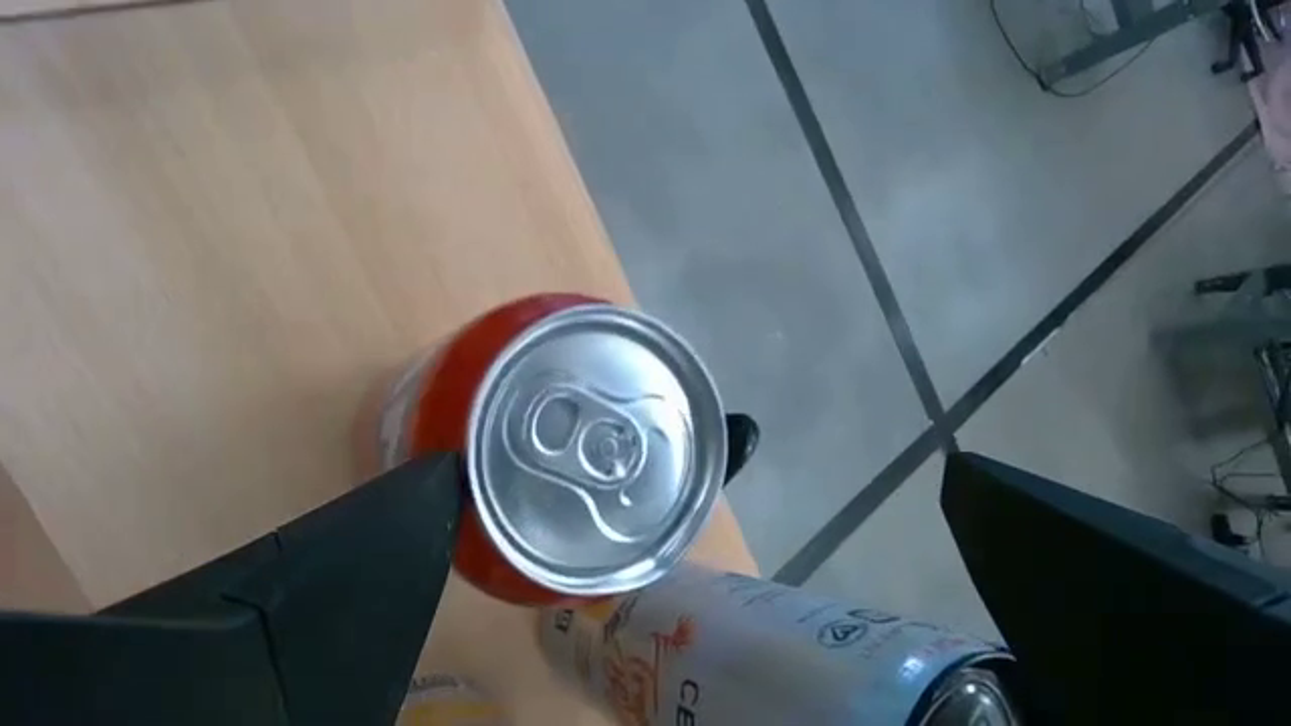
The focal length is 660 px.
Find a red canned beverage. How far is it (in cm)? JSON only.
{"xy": [567, 392], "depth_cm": 12.0}
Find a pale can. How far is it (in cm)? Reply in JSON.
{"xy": [715, 648], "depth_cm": 15.5}
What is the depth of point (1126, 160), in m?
2.719
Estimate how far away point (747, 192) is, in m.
1.620
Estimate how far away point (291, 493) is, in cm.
19.9
